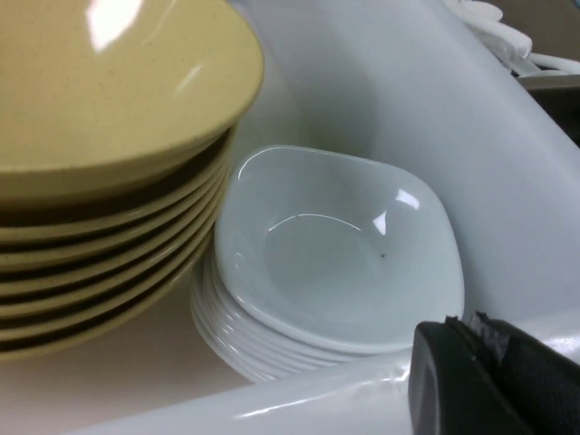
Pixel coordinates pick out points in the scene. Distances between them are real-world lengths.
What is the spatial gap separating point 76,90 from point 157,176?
0.126 metres

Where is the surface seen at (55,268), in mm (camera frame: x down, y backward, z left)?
(19, -201, 88)

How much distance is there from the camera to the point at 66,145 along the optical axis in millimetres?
290

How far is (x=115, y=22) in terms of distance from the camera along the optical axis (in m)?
0.299

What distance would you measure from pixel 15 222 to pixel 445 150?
0.240 m

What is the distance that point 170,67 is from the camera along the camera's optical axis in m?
0.286

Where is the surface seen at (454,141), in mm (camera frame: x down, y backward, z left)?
(-44, -323, -94)

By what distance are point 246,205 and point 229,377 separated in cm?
9.8

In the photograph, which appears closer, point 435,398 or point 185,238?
point 435,398

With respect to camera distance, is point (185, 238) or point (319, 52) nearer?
point (185, 238)

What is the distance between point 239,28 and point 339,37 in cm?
16.3

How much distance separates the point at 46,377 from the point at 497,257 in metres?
0.253

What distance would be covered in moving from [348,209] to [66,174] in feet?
0.636

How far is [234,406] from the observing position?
160mm

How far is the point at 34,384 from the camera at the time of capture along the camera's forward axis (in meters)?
0.286

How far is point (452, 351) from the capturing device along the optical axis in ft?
0.332

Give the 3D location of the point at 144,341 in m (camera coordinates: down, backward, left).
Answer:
(0.072, -0.312, 0.084)

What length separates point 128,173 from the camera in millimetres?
191

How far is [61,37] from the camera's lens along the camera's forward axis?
298mm

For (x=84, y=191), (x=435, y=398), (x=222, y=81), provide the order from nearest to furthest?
(x=435, y=398), (x=84, y=191), (x=222, y=81)

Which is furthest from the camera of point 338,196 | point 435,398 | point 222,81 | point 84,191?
point 338,196

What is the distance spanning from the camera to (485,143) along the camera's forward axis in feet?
0.990

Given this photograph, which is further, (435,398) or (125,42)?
(125,42)
